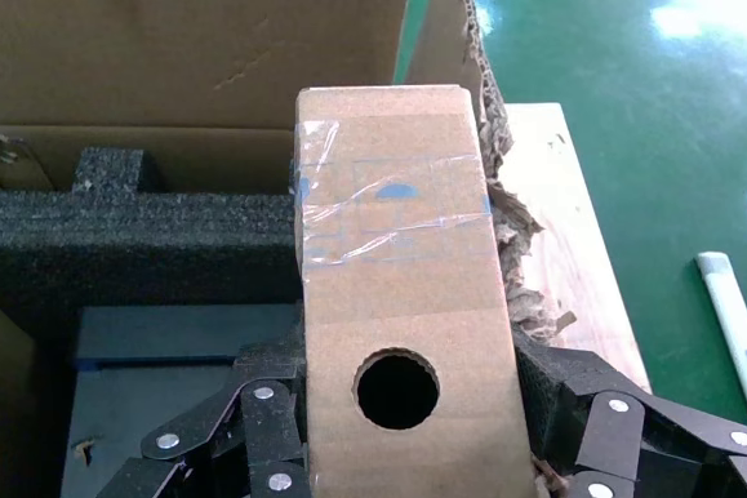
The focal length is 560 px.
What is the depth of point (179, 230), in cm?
35.3
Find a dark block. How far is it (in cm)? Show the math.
Location: (105, 244)
Opposite edges: (109, 149), (139, 303)
Span in pixels = √((139 - 109)² + (303 - 149)²) = 157 px
Real span ≈ 10.5 cm
Depth = focal length × real span / span in pixels = 560 × 10.5 / 157 = 37.5 cm
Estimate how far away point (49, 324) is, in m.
0.412
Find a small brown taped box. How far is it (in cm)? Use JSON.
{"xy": [423, 490], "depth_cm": 12.0}
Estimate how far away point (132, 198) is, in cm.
35.7
